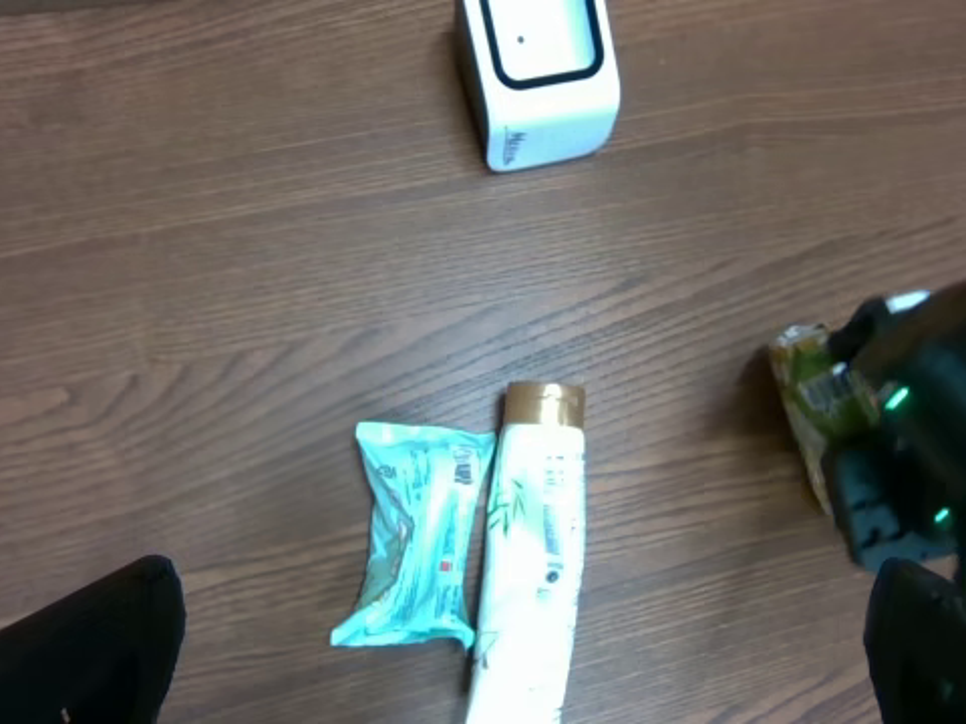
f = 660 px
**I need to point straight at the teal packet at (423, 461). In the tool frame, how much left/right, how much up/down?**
0.053 m to the left; 0.146 m down

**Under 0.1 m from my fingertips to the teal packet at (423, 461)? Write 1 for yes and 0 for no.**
0

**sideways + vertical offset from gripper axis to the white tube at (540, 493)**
0.015 m to the right; 0.156 m down

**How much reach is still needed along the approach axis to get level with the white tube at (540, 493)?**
0.229 m

